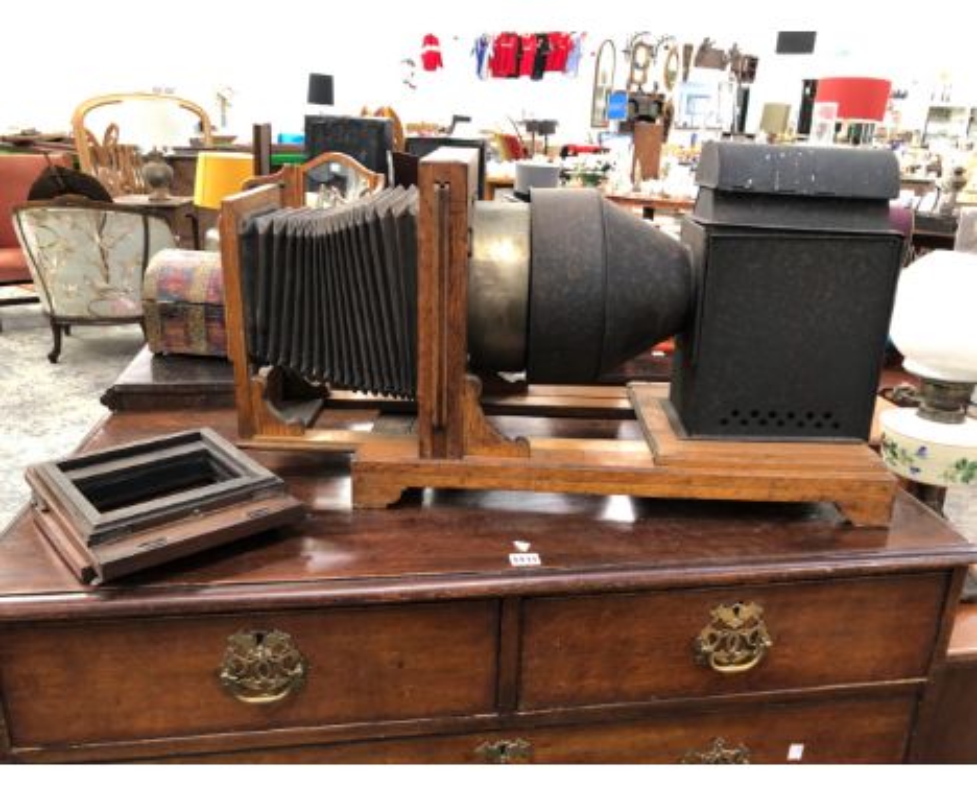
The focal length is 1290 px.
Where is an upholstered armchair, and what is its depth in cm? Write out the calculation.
Pixel: (88, 260)
Edge pixels: (24, 251), (174, 245)
Size in the image = √((174 − 24)² + (251 − 245)²) = 150 px
Real size ≈ 55.7 cm
Depth = focal length × real size / size in the image = 1290 × 55.7 / 150 = 479.0 cm
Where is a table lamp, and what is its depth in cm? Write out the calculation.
Pixel: (220, 180)
Edge pixels: (205, 247), (230, 153)
Size in the image = √((230 − 205)² + (247 − 153)²) = 97 px
Real size ≈ 31.9 cm
Depth = focal length × real size / size in the image = 1290 × 31.9 / 97 = 424.2 cm
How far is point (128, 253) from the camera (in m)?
4.790
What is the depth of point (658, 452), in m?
1.966
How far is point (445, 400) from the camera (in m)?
1.944
